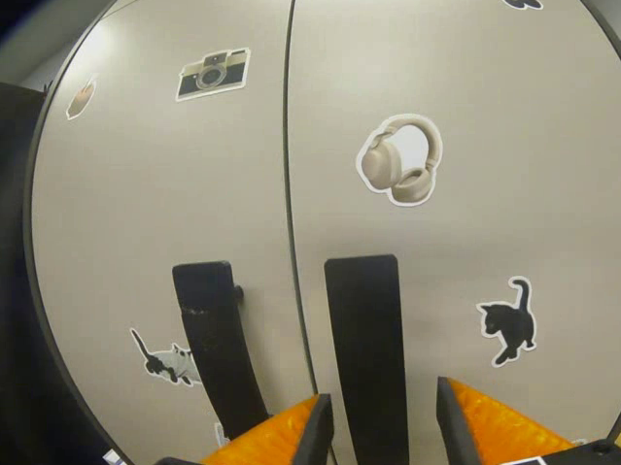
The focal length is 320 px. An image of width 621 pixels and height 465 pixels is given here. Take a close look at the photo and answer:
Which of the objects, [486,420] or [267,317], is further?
[267,317]

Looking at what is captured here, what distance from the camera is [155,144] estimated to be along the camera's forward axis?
0.209 meters

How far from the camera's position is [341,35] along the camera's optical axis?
0.176 m

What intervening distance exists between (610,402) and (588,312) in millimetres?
128

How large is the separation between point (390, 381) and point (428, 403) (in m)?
0.059

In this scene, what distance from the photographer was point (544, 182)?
152 mm

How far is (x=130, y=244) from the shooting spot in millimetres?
218

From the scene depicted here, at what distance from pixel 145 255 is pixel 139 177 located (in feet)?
0.221

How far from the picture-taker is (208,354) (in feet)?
0.517

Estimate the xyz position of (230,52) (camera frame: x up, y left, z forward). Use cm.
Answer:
(15.3, 6.8, 19.4)

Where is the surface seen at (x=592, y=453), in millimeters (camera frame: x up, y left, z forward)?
(-75, -79, 38)

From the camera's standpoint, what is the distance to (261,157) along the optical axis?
7.52 inches

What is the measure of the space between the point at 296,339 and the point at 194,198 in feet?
0.412

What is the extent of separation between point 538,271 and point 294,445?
17.5 centimetres

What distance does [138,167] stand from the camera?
21.3cm

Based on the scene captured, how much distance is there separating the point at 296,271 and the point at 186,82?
18.4 cm

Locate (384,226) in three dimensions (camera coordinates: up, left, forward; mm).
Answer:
(4, -42, 174)

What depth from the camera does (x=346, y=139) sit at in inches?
7.00

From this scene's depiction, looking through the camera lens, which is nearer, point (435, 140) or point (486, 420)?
point (486, 420)

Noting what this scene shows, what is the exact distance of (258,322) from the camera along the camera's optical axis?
0.193 metres
